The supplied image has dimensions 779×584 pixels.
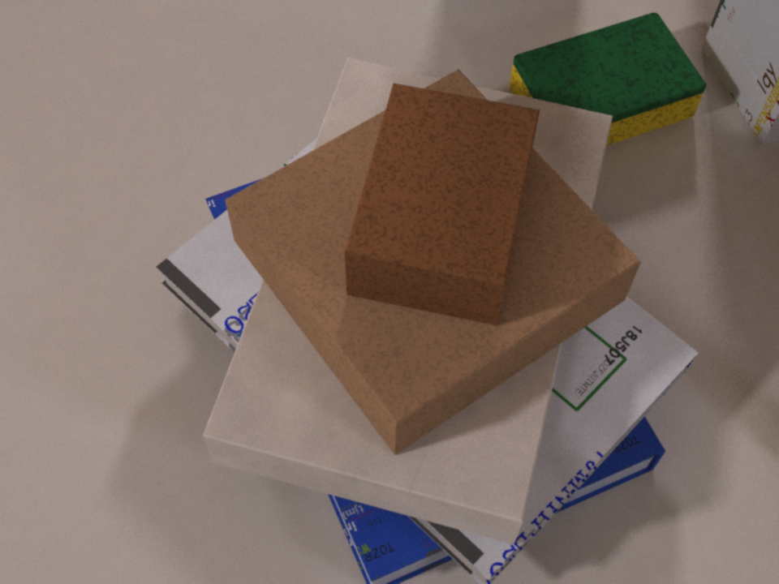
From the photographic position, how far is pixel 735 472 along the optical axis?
48.0 centimetres

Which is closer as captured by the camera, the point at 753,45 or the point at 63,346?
the point at 63,346

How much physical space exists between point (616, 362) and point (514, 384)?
0.063 metres

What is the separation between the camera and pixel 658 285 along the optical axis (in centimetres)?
52.6

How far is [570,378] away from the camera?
0.457 m

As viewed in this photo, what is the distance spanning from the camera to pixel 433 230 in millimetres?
378

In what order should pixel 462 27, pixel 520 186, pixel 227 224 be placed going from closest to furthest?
pixel 520 186, pixel 227 224, pixel 462 27

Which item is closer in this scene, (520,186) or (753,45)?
(520,186)

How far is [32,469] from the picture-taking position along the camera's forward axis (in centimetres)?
47.8

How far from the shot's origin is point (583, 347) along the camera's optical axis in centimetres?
46.4

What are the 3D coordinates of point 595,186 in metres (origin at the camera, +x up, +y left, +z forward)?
(0.046, -0.089, 0.467)

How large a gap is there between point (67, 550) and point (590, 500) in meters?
0.228

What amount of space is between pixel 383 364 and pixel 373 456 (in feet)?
0.132

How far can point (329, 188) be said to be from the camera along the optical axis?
0.426 m

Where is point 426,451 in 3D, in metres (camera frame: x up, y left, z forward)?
(-0.061, -0.014, 0.408)

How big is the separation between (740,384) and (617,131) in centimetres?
14.5

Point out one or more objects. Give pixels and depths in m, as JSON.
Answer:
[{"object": "sponge", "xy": [615, 75], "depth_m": 0.554}]

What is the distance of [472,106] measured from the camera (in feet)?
1.329
